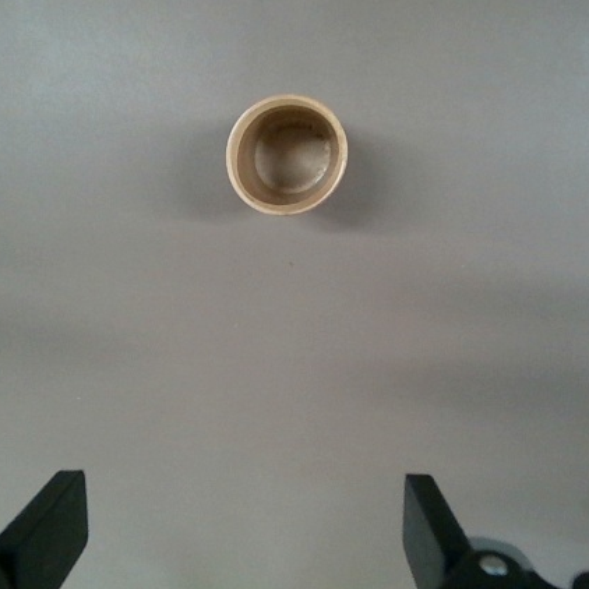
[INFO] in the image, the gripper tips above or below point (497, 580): Above
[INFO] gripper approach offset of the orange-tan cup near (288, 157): 33.4 cm
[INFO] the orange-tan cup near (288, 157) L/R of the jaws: Right
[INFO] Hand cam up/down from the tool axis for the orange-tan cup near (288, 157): Up
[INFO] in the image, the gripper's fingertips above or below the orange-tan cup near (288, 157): Below
